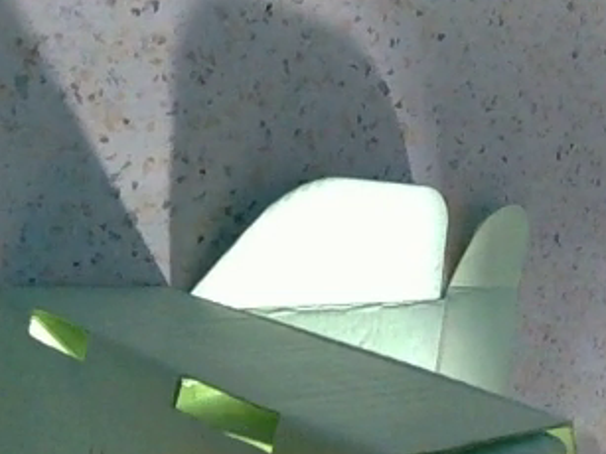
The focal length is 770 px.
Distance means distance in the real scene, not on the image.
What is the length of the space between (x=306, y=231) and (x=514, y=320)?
113 millimetres

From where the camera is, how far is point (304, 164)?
0.650 ft

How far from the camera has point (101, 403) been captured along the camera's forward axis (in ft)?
0.393

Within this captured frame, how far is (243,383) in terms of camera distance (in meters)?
0.101

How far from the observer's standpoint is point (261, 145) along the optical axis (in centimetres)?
18.8

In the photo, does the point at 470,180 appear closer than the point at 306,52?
No

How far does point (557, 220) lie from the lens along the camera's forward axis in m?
0.286

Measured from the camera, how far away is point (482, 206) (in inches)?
9.93

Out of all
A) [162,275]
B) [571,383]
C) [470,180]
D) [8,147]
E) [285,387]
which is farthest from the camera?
[571,383]

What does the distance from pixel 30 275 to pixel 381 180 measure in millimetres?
102

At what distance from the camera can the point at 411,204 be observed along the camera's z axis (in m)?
0.224

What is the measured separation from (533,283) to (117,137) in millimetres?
176

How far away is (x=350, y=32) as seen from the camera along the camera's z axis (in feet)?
0.663

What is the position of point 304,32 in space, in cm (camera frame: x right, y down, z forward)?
(0.1, -4.8, 19.2)

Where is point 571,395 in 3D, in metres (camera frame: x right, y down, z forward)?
(0.112, 0.070, 0.313)

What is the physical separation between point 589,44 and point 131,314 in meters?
0.216

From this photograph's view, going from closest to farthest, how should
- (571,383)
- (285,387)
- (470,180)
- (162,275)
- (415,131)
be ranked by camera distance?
1. (285,387)
2. (162,275)
3. (415,131)
4. (470,180)
5. (571,383)

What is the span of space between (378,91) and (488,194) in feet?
0.212

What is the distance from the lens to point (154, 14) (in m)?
0.164

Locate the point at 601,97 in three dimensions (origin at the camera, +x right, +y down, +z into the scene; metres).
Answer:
(0.117, -0.051, 0.295)

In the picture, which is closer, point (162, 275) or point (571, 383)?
point (162, 275)

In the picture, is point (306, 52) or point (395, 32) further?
point (395, 32)
